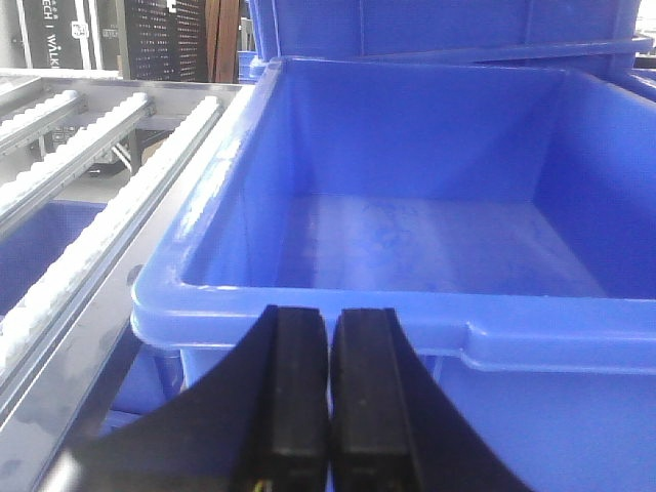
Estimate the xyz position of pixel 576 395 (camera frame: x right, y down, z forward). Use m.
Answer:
(0.101, 0.066, 0.199)

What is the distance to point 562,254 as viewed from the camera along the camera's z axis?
0.541m

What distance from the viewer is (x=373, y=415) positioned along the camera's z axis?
0.080 metres

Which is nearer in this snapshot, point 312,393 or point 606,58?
point 312,393

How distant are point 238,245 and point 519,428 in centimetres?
17.5

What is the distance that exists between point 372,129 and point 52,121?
0.663 m

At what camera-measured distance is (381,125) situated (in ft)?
1.972

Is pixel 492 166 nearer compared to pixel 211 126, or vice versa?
pixel 492 166

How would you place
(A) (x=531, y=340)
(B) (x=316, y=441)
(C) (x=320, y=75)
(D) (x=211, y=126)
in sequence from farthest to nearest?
1. (D) (x=211, y=126)
2. (C) (x=320, y=75)
3. (A) (x=531, y=340)
4. (B) (x=316, y=441)

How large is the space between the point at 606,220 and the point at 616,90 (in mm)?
121

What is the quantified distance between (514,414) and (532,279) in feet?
1.048

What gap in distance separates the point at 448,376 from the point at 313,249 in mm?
338

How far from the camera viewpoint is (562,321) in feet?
0.587

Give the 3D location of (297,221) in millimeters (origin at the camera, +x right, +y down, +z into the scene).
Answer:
(-19, -3, 580)

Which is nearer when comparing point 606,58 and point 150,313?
point 150,313

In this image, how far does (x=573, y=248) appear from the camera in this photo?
54.3 centimetres

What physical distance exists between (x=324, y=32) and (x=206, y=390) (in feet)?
1.869

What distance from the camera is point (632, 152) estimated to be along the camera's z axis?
1.468 feet

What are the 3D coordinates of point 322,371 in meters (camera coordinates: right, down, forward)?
(0.001, 0.027, 0.095)

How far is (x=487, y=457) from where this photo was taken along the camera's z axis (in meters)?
0.070

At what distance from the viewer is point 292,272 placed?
49.5 cm

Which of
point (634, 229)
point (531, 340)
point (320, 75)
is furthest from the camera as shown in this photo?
point (320, 75)

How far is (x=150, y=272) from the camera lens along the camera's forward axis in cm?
20.6
